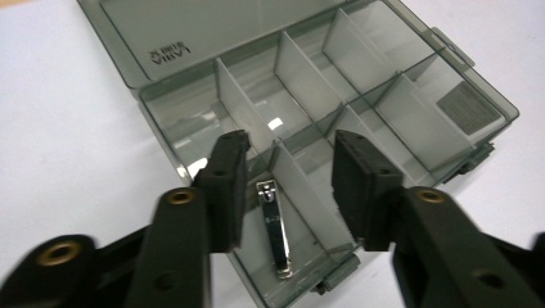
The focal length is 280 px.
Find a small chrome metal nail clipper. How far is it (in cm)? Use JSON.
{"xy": [274, 226], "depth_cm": 16.3}
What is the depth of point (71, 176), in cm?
16.3
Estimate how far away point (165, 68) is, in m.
0.180
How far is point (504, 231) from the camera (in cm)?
18.7
